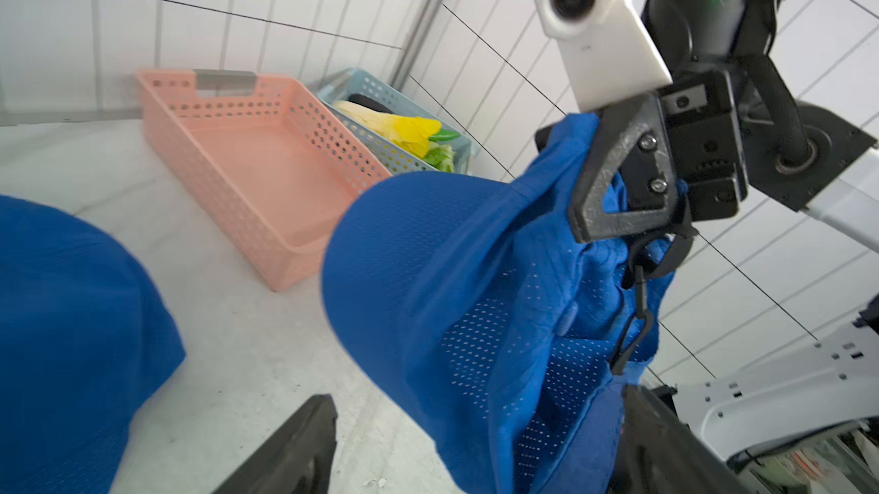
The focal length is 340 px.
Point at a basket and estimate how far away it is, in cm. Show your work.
Location: (259, 150)
Opposite edges: (196, 199), (315, 98)
Size in pixels = √((315 - 196)² + (199 - 98)²) = 156 px
Physical size ≈ 22.2 cm
Distance from the camera = focal length × physical size / size in pixels = 340 × 22.2 / 156 = 48.4 cm
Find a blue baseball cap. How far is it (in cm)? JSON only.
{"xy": [69, 338], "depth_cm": 22.0}
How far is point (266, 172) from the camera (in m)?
0.492
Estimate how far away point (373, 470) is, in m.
0.326
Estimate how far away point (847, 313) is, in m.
0.522
